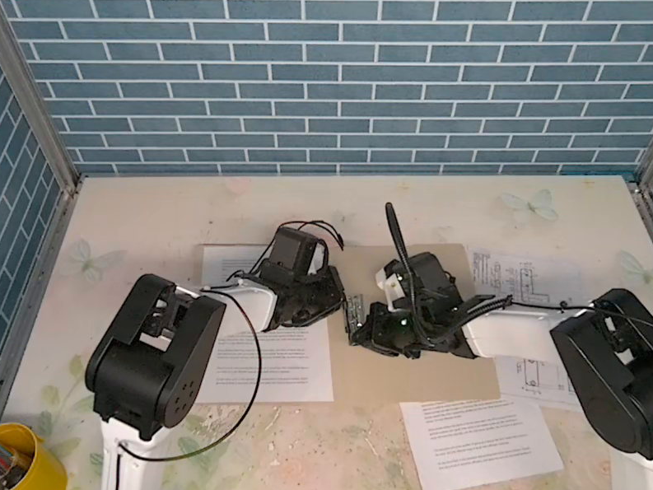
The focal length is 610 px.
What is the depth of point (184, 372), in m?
0.559
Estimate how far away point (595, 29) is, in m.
1.030
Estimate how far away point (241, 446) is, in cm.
88.8
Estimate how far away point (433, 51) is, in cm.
106.1
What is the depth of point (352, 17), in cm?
100.5
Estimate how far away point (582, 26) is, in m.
1.027
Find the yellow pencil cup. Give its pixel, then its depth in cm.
(10, 474), 73.2 cm
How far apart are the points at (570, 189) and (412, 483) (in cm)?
69.7
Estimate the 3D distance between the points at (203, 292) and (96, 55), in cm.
63.5
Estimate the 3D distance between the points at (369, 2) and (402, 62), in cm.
13.0
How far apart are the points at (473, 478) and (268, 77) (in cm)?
74.7
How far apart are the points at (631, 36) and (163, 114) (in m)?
0.852
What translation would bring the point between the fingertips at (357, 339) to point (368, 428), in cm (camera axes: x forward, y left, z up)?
-8.6, -1.3, -11.8
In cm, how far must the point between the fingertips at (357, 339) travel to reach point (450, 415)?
18.6
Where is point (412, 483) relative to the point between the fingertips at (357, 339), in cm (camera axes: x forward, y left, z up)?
-13.8, -7.3, -17.8
